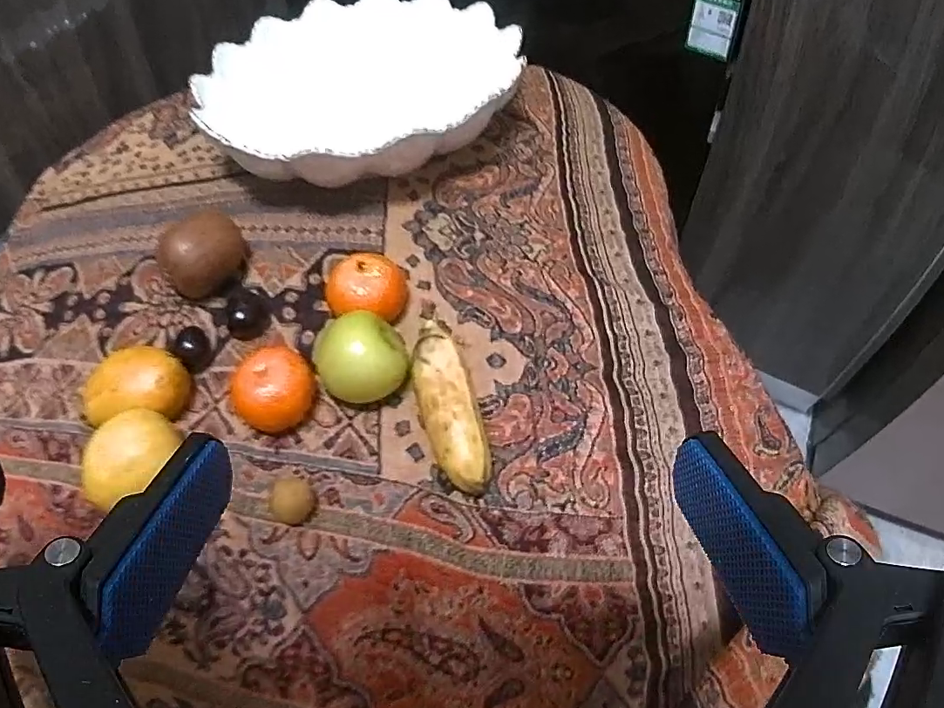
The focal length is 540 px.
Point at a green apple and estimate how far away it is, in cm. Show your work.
Pixel: (358, 353)
Edge pixels: (340, 316), (381, 398)
Apparent span = √((381 - 340)² + (398 - 316)²) = 92 px
True span ≈ 4.7 cm
Depth = focal length × true span / apparent span = 540 × 4.7 / 92 = 27.6 cm
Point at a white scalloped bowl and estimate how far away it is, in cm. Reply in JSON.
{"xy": [378, 85], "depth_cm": 48.5}
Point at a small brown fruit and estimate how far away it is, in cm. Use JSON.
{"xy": [199, 250], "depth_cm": 32.0}
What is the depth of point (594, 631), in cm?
20.2
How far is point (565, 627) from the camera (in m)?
0.205
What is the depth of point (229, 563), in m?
0.226
